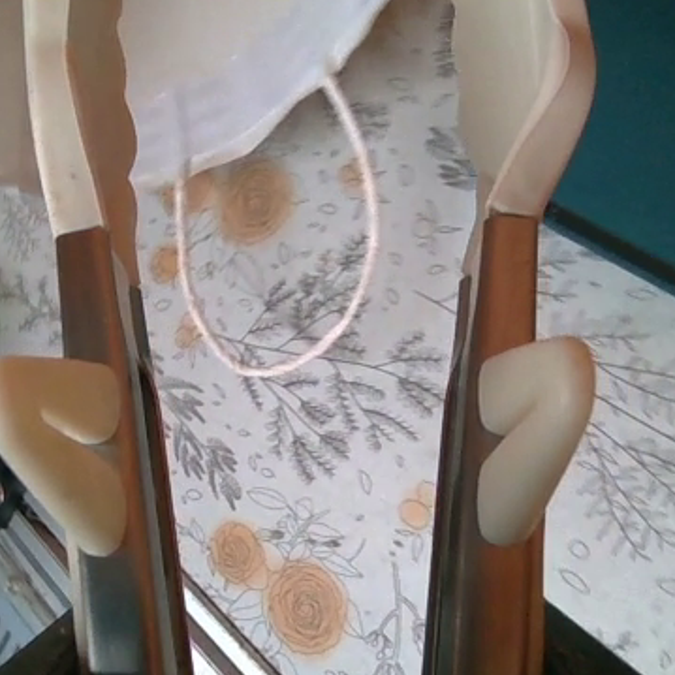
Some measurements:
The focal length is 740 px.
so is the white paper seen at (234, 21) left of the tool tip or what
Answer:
Yes
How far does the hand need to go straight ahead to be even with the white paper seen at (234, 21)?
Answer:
Around 27.2 cm forward.
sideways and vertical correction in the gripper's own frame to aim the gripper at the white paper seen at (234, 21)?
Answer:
Shift 2.8 cm left and 7.0 cm up.
